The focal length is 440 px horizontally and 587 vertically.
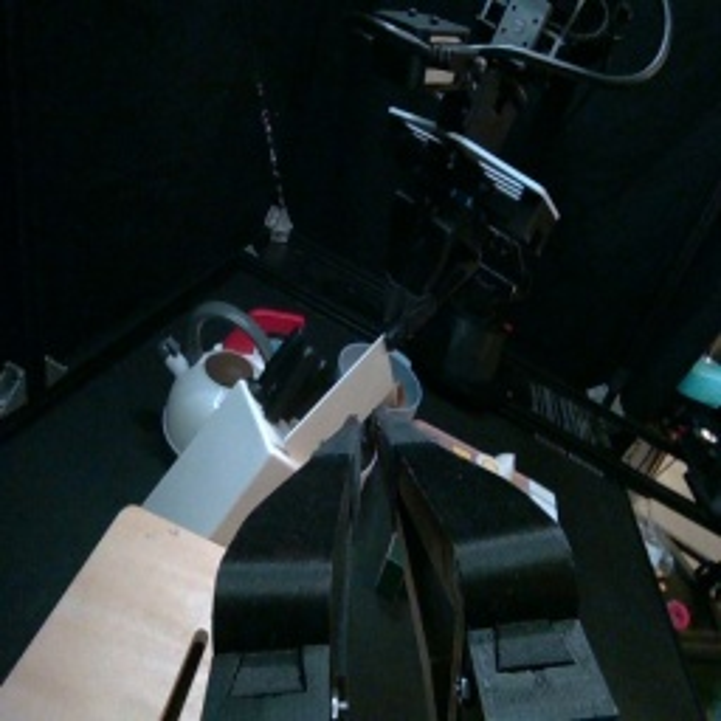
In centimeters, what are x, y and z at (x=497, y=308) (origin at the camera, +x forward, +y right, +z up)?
(62.2, 19.0, 5.9)

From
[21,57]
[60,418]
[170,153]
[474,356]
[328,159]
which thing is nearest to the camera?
[21,57]

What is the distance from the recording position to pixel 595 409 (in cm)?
69.1

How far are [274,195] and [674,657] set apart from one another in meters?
0.703

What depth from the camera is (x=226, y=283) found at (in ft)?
2.031

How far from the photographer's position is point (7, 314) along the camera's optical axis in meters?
0.336

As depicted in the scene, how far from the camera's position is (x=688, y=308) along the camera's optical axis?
2.027ft

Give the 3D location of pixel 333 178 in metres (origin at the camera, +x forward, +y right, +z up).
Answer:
(0.750, -0.048, 0.236)

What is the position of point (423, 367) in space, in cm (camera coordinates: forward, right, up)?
(62.1, 8.7, -0.4)

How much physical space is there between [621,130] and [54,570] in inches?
27.98

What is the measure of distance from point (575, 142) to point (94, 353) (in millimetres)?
621

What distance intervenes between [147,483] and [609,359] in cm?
64.4

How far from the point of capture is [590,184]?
2.003 feet

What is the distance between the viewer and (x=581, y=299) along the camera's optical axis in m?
0.660

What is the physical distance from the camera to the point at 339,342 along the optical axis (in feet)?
2.030

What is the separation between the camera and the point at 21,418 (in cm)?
36.2

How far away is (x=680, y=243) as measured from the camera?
1.972 ft

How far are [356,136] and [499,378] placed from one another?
14.57 inches

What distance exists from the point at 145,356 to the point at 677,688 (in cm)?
58.8

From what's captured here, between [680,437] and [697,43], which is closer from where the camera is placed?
[697,43]

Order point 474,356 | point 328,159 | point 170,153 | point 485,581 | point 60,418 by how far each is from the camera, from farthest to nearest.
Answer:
1. point 328,159
2. point 474,356
3. point 170,153
4. point 60,418
5. point 485,581

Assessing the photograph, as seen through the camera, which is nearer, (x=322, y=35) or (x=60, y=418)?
(x=60, y=418)

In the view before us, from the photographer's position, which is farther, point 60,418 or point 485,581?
point 60,418
